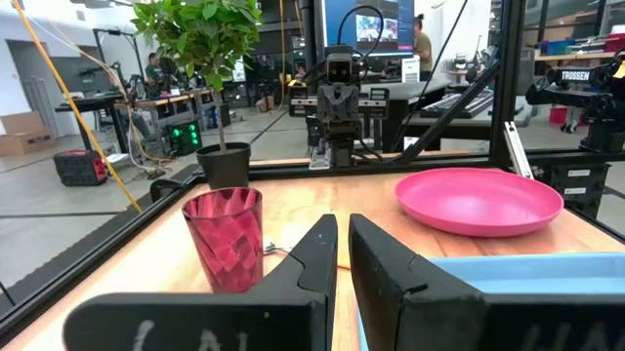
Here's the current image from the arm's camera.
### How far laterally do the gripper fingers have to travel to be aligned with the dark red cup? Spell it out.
left by one hundred ten millimetres

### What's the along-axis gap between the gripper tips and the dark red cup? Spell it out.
one hundred ninety-one millimetres

